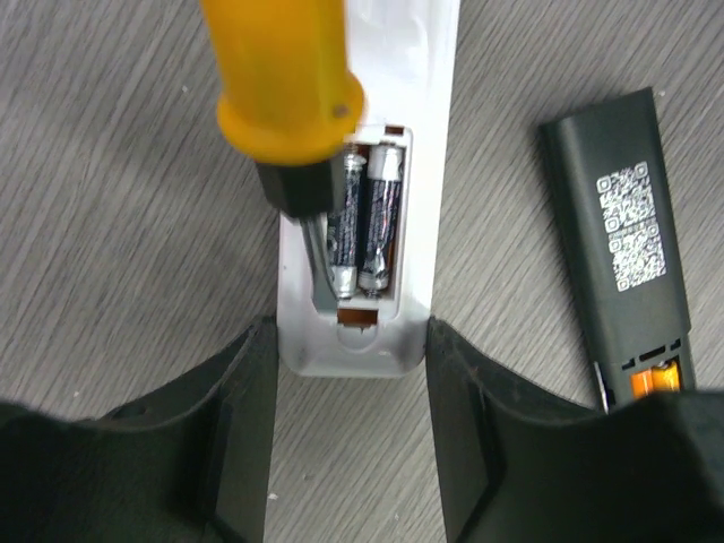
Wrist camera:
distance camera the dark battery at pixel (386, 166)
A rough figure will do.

0.13 m

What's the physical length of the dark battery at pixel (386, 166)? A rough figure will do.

0.05 m

